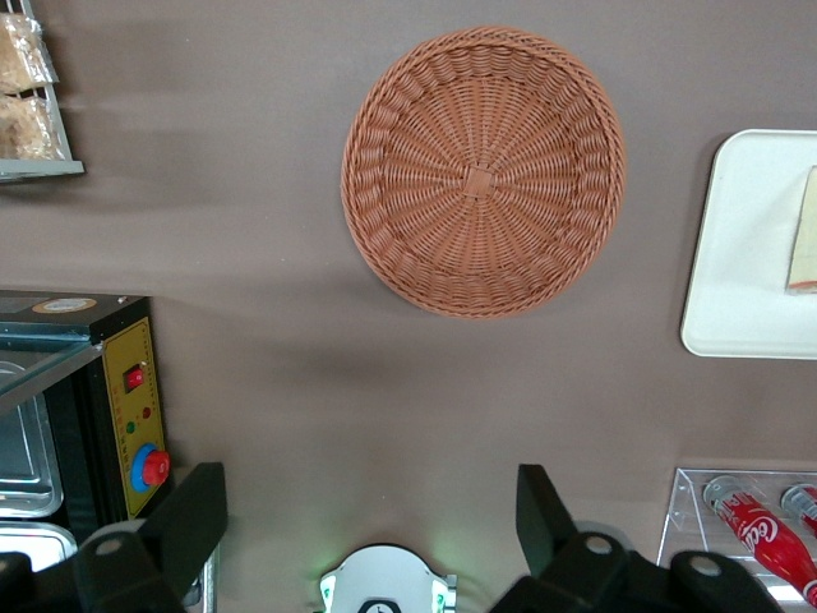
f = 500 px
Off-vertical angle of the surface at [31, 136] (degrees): 75
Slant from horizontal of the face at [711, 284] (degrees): 1
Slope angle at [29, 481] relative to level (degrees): 2
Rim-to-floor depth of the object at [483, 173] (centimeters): 4.5
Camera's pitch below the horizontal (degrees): 74
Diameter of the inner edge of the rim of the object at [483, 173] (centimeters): 27.7
